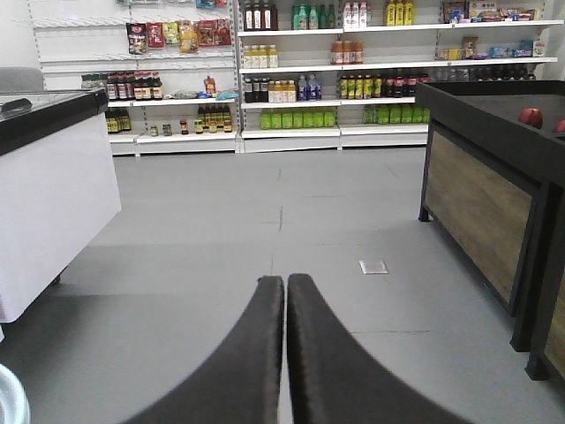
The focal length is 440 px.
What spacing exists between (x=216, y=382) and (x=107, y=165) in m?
1.86

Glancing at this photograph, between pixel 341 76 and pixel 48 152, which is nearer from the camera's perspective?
pixel 48 152

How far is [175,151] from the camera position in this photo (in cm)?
402.2

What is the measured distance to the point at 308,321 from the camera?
0.09m

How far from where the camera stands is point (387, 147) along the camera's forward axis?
400.2 cm

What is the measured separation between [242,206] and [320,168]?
93.6 cm

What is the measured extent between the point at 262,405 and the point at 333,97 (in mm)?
4230

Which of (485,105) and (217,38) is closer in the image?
(485,105)

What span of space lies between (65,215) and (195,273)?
0.72m

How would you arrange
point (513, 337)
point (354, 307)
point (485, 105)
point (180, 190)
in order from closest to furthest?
point (513, 337)
point (354, 307)
point (485, 105)
point (180, 190)

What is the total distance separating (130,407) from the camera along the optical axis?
132.4 centimetres

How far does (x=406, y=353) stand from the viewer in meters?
1.49

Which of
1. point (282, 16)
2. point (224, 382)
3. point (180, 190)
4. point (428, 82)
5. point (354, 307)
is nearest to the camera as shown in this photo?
point (224, 382)

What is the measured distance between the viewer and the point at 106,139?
1.77 meters

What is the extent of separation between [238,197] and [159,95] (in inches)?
62.72

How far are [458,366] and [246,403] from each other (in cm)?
157.1

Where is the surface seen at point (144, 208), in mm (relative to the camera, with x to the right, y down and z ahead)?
(-883, 60, 2840)

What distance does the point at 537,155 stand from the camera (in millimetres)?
1204

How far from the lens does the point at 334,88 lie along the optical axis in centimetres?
418.0

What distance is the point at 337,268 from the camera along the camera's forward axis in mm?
2027

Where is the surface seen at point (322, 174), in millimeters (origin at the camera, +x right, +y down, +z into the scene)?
(322, -186, 3349)

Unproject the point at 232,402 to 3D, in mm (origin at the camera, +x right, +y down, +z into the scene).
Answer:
(-7, 29, 63)

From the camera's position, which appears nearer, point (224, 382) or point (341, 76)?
point (224, 382)
